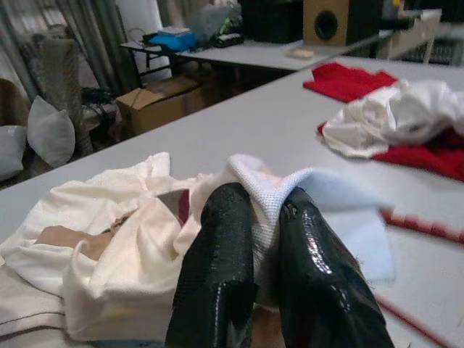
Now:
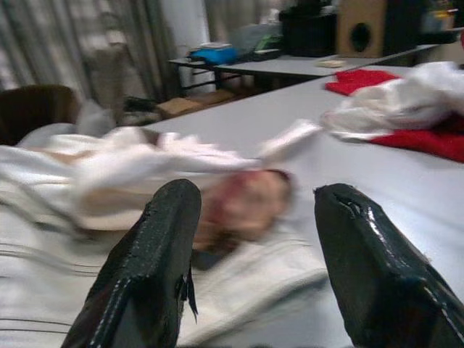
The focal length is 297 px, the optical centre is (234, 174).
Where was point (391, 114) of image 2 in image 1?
[389, 131]
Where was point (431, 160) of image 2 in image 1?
[434, 179]
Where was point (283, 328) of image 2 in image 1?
out of view
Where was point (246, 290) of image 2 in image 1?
out of view
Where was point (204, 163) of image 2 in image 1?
hidden
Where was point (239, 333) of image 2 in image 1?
out of view
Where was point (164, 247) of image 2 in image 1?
on the gripper
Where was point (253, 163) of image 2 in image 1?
hidden
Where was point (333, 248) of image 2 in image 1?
on the gripper
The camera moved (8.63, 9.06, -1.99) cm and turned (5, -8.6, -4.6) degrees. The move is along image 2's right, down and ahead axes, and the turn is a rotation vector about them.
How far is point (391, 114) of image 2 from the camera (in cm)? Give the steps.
Same point in image 1: (389, 131)
Lens distortion: small
With the camera's turn undone = (389, 131) rotated by (-5, 8.6, 4.6) degrees = (452, 170)
Shift in x = 452 - 391 = 61 px
Pixels from centre = 452 - 234 = 218 px
Depth = (focal length · move right - pixels from centre · move ahead) / shift = (297 · 8.63 - 218 · (-1.99)) / 61 = (2563.11 - (-433.82)) / 61 = 2996.93 / 61 = 49.1 cm
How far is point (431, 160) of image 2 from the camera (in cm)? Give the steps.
Same point in image 1: (434, 179)
Lens distortion: small
With the camera's turn undone = (434, 179) rotated by (-5, 8.6, 4.6) degrees = (506, 228)
Shift in x = 506 - 431 = 75 px
Pixels from centre = 506 - 234 = 272 px
Depth = (focal length · move right - pixels from centre · move ahead) / shift = (297 · 8.63 - 272 · (-1.99)) / 75 = (2563.11 - (-541.28)) / 75 = 3104.39 / 75 = 41.4 cm
